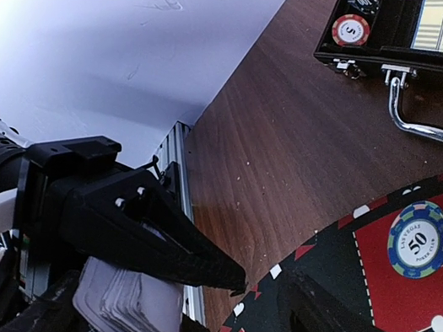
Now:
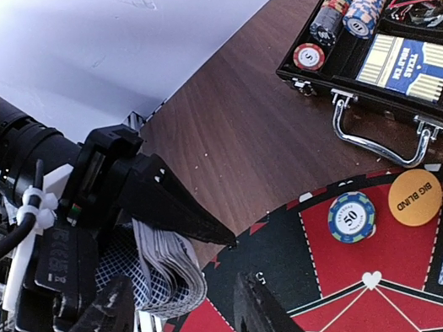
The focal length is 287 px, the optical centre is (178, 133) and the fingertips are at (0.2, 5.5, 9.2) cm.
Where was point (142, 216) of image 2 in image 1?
[91, 251]
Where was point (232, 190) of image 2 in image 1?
[276, 204]
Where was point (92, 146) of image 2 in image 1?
[28, 165]
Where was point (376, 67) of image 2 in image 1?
[434, 28]
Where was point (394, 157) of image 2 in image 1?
out of view
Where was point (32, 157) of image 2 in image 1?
out of view
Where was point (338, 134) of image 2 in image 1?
[398, 124]
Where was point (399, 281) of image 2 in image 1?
out of view
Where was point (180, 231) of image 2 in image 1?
[152, 272]
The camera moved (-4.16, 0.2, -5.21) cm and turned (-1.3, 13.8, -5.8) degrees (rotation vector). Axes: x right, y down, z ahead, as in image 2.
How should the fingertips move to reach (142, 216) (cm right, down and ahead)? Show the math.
Same point in image 1: (91, 251)
Lens distortion: noticeable, but triangulation still works here
With the camera's turn undone = (91, 251) rotated by (1.3, -13.8, 5.8) degrees = (-4, 243)
Parallax in x = -4 − 142 = -146 px
Pixels from centre = -4 − 178 = -182 px
Depth = (focal length × move right − pixels from centre × move ahead) ÷ parallax = (287 × (-4.16) − (-182) × (-5.21)) ÷ (-146) = (-1193.92 − 948.22) ÷ (-146) = -2142.14 ÷ (-146) = 14.7 cm
Right of the camera ≈ -1.9 cm
Down from the camera ≈ 4.4 cm
Offset = (right, down, depth) − fingertips = (-1.9, 4.4, 14.7) − (0.2, 5.5, 9.2) = (-2.1, -1.1, 5.5) cm
Between the fingers? no
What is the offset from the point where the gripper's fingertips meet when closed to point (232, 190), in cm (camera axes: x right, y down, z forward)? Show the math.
Same point in image 1: (276, 204)
Lens distortion: too large to triangulate
Estimated depth ≈ 33.7 cm
Right of the camera ≈ 6.5 cm
Down from the camera ≈ 6.8 cm
Offset = (right, down, depth) − fingertips = (6.5, 6.8, 33.7) − (0.2, 5.5, 9.2) = (6.3, 1.3, 24.5) cm
Between the fingers? no
